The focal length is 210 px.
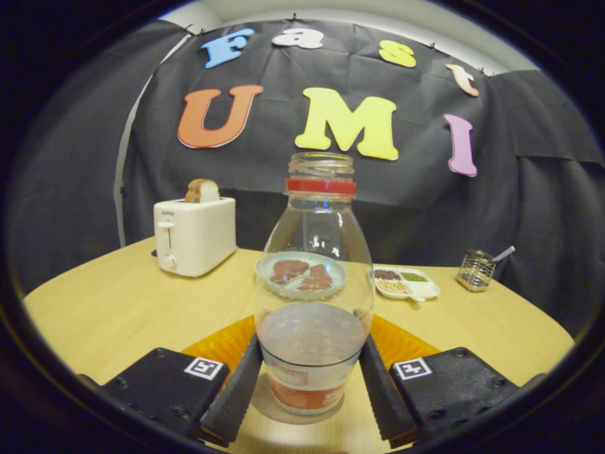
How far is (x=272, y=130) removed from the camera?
0.62 m

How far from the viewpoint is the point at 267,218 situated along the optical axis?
0.64m

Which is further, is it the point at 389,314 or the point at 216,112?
the point at 216,112

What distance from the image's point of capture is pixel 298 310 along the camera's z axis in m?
0.08

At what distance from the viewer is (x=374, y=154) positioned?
0.63 meters

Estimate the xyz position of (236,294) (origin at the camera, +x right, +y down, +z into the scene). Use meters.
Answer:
(-0.112, 0.129, 0.322)

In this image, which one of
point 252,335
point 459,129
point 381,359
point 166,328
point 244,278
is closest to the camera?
point 381,359

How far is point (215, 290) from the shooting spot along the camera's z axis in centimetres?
32.3

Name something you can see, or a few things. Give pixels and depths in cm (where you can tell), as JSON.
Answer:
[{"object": "worktop", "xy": [113, 310]}, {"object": "juice bottle", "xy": [313, 278], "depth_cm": 8.4}]

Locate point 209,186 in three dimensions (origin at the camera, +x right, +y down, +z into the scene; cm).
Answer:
(-22.2, -11.1, 45.5)

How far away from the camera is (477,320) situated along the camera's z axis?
0.858 feet

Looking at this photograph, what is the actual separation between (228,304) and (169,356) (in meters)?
0.24

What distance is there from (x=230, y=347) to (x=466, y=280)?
576 mm

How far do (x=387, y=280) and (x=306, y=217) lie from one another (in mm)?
395

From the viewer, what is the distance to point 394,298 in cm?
35.6

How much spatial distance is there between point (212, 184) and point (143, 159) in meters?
0.48

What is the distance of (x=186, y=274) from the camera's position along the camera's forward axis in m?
0.35

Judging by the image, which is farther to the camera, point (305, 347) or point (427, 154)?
point (427, 154)
